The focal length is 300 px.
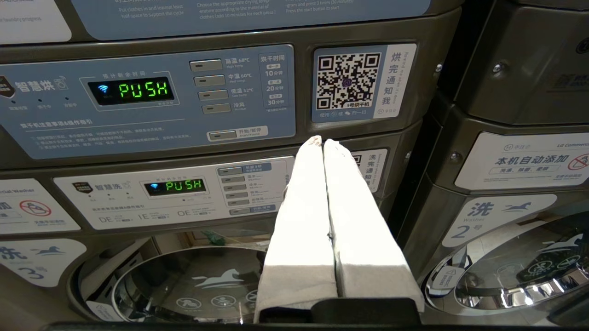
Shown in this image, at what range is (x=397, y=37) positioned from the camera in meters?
0.286

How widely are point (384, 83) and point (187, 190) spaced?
0.269 m

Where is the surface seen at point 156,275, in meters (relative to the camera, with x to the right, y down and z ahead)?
(-0.268, 0.209, 0.580)

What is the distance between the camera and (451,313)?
32.98 inches

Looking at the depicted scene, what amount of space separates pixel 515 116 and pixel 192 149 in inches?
15.43

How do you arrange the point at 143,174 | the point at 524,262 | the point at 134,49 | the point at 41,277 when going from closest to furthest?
1. the point at 134,49
2. the point at 143,174
3. the point at 41,277
4. the point at 524,262

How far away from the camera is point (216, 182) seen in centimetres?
38.4

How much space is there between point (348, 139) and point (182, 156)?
0.198 metres

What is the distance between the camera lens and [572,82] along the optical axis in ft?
1.099

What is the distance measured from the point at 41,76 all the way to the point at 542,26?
1.568ft

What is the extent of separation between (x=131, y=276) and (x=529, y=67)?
0.690m

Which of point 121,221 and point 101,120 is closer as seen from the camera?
point 101,120

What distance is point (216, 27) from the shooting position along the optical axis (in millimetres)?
251

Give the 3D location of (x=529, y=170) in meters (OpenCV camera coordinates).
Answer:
(0.345, 0.004, 0.440)

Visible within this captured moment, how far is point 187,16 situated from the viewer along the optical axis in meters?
0.243

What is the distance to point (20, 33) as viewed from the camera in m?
0.240

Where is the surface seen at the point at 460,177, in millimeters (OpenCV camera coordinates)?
(253, 15, 459)

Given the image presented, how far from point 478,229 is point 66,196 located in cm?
65.5

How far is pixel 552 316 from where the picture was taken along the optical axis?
113.0 cm

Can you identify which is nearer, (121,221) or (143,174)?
(143,174)

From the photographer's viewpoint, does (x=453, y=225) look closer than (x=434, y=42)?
No

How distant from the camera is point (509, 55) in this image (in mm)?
330

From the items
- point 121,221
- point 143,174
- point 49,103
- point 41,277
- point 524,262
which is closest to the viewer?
point 49,103
